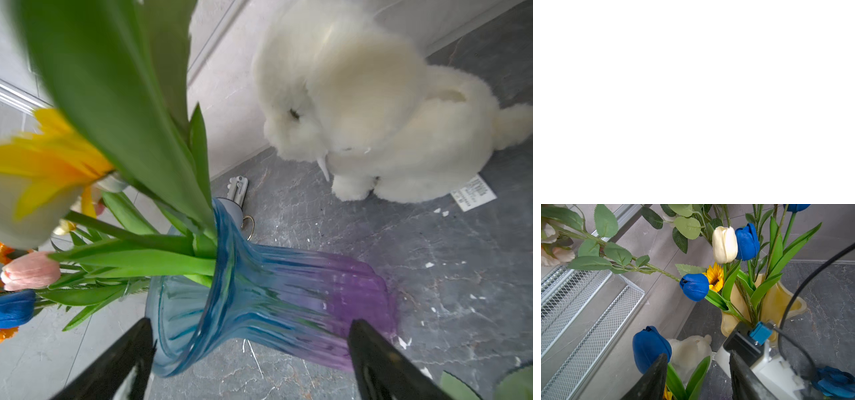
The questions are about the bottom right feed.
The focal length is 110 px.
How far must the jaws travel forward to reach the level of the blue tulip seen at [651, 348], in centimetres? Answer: 1.1 centimetres ahead.
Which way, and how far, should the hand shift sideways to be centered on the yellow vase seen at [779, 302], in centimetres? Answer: Close to 14.4 centimetres right.
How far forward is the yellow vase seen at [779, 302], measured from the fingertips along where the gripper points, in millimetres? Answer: It's 107 millimetres.
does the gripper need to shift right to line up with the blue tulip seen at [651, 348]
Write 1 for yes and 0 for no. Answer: 0
